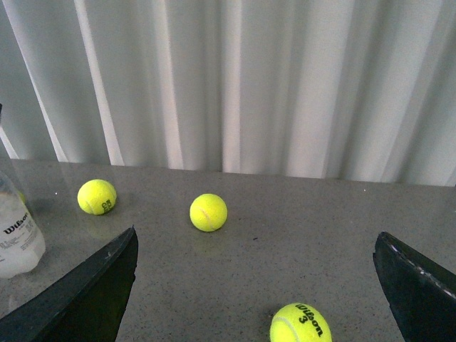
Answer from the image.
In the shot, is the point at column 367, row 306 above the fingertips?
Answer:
No.
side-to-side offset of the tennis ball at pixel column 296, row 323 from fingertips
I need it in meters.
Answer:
I'd say 0.065 meters to the right.
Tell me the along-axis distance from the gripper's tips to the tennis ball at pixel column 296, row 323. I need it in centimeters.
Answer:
It's 10.5 centimeters.
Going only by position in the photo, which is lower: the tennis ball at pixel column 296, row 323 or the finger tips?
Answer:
In the photo, the tennis ball at pixel column 296, row 323 appears lower than the finger tips.
